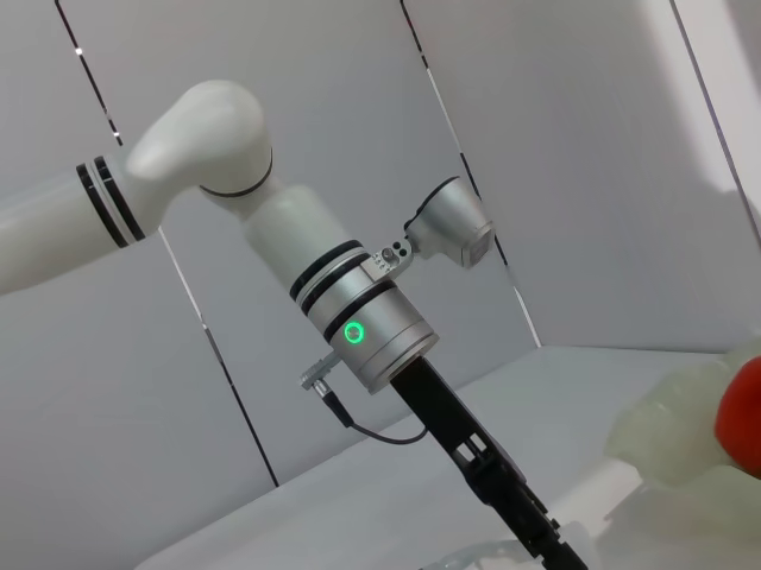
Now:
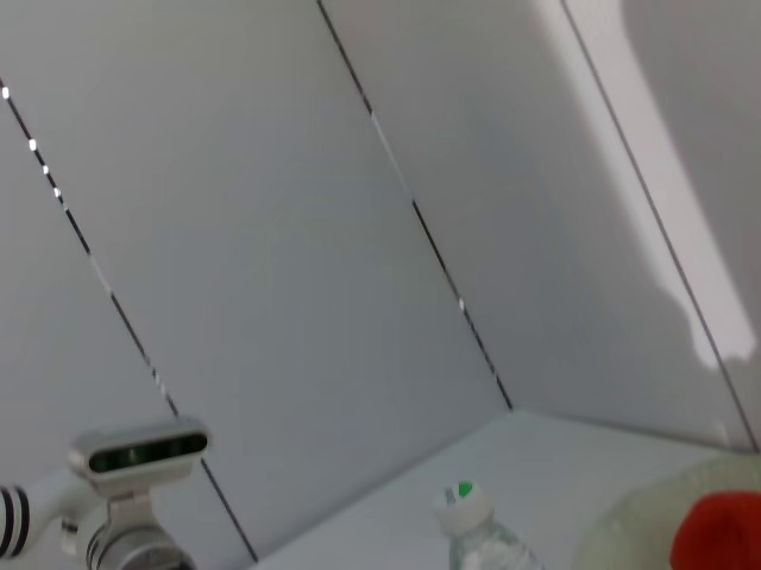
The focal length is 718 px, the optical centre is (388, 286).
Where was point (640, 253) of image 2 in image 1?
[685, 150]
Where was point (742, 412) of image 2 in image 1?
out of view
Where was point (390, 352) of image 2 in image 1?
[420, 284]
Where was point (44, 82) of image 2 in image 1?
out of view
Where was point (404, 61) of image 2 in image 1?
out of view
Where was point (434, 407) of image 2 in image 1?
[463, 343]
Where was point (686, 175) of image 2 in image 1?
[737, 54]
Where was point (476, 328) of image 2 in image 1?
[507, 264]
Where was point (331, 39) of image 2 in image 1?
out of view
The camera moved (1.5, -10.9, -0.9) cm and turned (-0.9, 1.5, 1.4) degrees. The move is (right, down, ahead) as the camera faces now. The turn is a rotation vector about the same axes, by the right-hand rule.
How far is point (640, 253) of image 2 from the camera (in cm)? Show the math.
Same point in image 1: (685, 150)
Lens distortion: small
Corrected for the turn = (685, 150) rotated by (0.9, -1.5, -1.4) degrees = (661, 133)
Shift in y = 133 - 253 = -120 px
Pixels from centre = 133 - 286 = -153 px
Depth = (focal length × move down - pixels from centre × move ahead) / shift = (718 × (-10.9) - (-153) × (-0.9)) / (-120) = (-7826.2 - 137.7) / (-120) = -7963.9 / (-120) = 66.4 cm
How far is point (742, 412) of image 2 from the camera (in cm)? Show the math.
Same point in image 1: out of view, so can't triangulate
Estimated depth ≈ 65.6 cm
